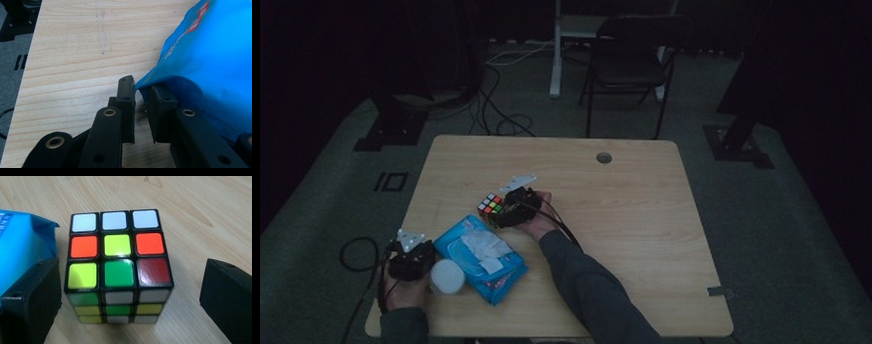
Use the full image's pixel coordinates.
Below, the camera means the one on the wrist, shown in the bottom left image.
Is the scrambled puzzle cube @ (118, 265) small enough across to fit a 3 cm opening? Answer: no
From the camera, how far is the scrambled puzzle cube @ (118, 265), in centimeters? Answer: 9.6
